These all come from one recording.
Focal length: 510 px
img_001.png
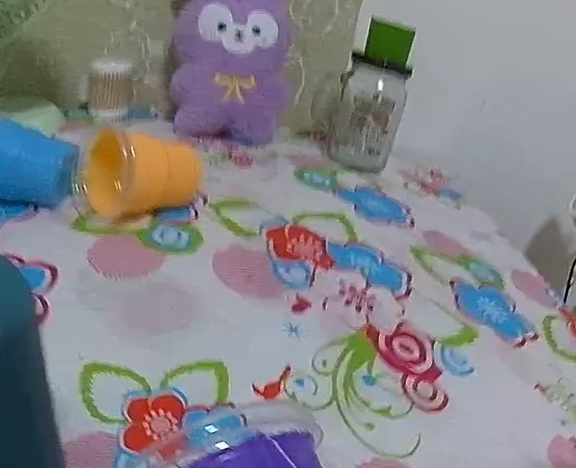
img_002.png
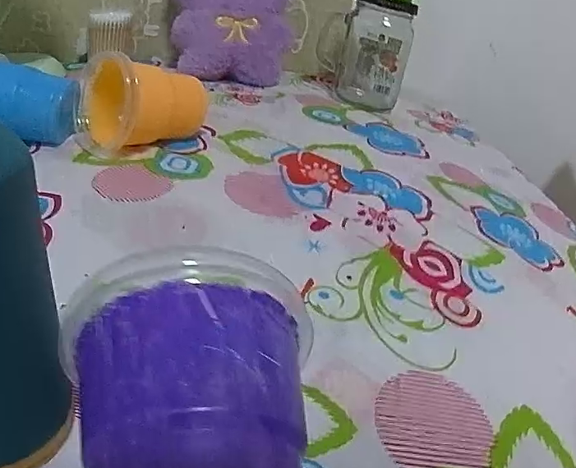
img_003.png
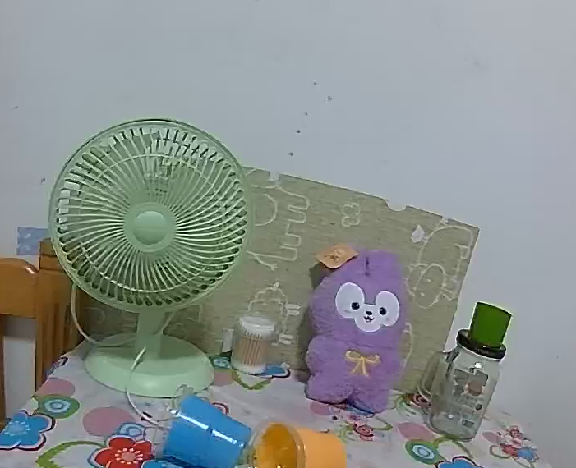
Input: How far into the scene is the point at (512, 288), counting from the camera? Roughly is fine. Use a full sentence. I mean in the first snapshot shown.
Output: From where the picture was taken, the point at (512, 288) is about 17 in away.
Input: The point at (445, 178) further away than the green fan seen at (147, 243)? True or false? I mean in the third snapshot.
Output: True.
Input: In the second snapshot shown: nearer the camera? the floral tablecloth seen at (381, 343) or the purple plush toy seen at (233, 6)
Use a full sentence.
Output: Looking at the floral tablecloth seen at (381, 343) and the purple plush toy seen at (233, 6), the camera sits closer to the floral tablecloth.
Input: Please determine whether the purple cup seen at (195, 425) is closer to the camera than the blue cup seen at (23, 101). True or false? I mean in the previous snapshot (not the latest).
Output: True.
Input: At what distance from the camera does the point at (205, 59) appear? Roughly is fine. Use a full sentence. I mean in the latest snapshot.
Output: From the lens, the point at (205, 59) is about 27 in away.
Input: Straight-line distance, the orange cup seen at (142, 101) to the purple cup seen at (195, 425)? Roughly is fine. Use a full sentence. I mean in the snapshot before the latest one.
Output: The estimated distance from the purple cup seen at (195, 425) to the orange cup seen at (142, 101) is 11 in.
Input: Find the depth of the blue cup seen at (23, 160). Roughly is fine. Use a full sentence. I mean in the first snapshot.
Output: The distance from the camera to the blue cup seen at (23, 160) is 14 in.
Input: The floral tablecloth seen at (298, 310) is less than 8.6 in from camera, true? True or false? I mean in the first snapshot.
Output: False.
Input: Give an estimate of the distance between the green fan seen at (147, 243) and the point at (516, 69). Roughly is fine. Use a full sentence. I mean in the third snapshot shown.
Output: As the crow flies, the green fan seen at (147, 243) to the point at (516, 69) is 24 in.
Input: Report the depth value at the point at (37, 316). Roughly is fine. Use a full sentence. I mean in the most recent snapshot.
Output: Looking through the camera, the point at (37, 316) is about 27 in away.
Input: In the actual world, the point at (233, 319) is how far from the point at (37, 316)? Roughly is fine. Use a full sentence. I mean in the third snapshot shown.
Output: A straight line from the point at (233, 319) to the point at (37, 316) would be 12 in long.
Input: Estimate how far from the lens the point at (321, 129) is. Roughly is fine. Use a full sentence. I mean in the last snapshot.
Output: From where the picture was taken, the point at (321, 129) is about 28 in away.
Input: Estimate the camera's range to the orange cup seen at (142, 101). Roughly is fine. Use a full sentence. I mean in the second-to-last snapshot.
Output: The z-distance from the camera to the orange cup seen at (142, 101) is 13 in.
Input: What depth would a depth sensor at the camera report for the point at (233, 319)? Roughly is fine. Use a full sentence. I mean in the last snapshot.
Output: Along the camera's viewing axis, the point at (233, 319) is 29 in out.
